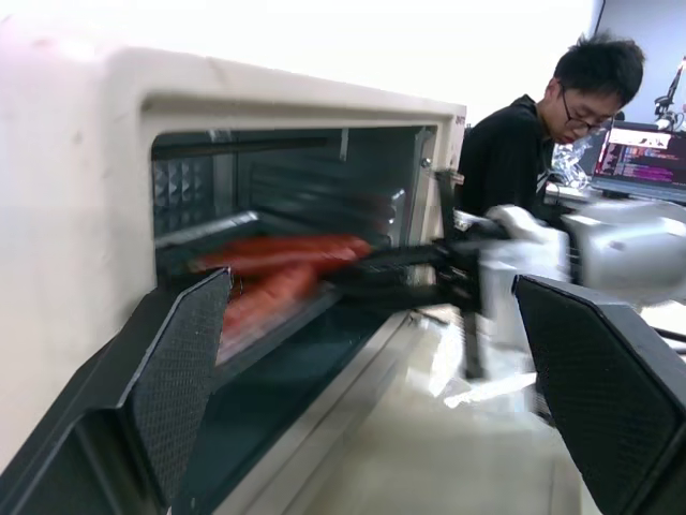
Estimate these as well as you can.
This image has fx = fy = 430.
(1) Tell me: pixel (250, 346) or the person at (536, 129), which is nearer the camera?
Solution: Pixel (250, 346) sits closer.
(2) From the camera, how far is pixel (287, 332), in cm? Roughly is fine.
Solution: That's 22 centimetres.
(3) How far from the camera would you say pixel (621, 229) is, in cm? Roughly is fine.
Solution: I'd estimate 22 centimetres.
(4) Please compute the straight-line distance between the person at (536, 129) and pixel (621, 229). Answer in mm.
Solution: They're about 951 millimetres apart.
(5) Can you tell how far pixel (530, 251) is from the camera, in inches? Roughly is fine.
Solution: I'd say 8 inches.
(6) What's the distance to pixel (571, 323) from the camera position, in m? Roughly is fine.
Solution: About 0.08 metres from the camera.
